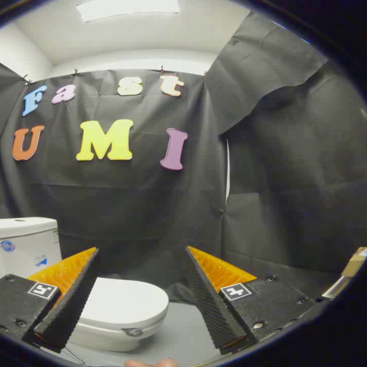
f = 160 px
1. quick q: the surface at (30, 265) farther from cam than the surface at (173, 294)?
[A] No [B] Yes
A
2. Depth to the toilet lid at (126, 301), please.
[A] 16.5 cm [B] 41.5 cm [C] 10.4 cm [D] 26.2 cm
B
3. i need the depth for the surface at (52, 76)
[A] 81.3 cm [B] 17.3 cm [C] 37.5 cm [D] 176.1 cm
A
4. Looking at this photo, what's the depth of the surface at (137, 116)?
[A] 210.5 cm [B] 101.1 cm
B
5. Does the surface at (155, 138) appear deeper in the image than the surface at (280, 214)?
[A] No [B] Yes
B
